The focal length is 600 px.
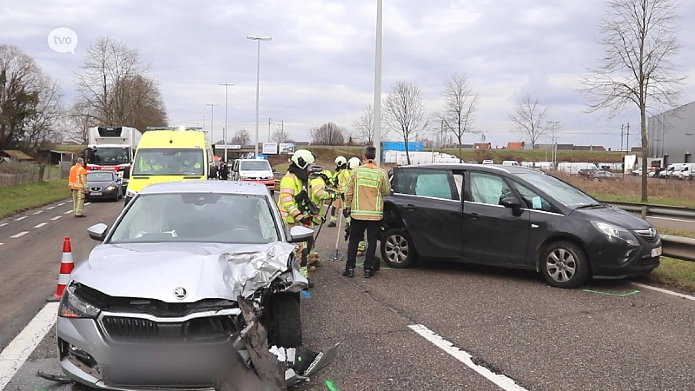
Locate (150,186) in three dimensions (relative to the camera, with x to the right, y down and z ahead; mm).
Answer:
(-2009, -87, 6090)

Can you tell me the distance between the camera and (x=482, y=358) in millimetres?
5051

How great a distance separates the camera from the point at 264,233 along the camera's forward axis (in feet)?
17.5

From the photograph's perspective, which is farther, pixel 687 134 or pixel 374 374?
pixel 687 134

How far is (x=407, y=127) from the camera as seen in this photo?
45.9 metres

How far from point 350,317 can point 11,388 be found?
317 cm

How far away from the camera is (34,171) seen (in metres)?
34.6

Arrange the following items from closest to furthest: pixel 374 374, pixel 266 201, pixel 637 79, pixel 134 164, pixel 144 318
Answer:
pixel 144 318 < pixel 374 374 < pixel 266 201 < pixel 134 164 < pixel 637 79

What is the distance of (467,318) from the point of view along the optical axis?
6305 millimetres

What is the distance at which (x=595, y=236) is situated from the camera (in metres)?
7.46

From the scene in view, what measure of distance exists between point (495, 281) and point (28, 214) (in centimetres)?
1687

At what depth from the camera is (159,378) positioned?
11.8 feet

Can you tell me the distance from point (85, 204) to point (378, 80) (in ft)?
44.1

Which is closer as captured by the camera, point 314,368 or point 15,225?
point 314,368

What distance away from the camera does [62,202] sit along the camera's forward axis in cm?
2541

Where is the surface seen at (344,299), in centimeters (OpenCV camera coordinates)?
(-4, 124, 712)

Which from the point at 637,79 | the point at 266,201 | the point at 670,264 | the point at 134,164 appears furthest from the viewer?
the point at 637,79

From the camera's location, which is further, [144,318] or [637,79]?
[637,79]

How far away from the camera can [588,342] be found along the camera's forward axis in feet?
18.1

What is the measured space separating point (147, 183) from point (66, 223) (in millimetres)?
3770

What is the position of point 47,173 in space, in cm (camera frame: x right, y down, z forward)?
(-2022, -150, 4025)

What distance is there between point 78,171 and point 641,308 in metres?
15.8

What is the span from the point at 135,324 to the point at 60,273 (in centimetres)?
386
